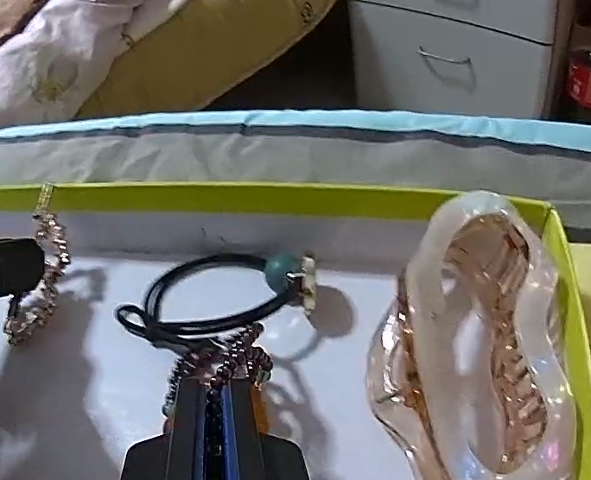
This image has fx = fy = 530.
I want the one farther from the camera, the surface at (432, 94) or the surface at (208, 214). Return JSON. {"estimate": "surface at (432, 94)"}
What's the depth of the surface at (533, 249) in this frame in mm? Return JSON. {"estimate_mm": 137}
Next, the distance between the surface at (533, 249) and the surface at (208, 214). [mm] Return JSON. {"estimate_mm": 107}
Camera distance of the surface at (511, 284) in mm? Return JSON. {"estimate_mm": 136}
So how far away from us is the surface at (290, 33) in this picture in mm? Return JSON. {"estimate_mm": 858}
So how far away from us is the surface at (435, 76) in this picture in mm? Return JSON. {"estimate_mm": 921}
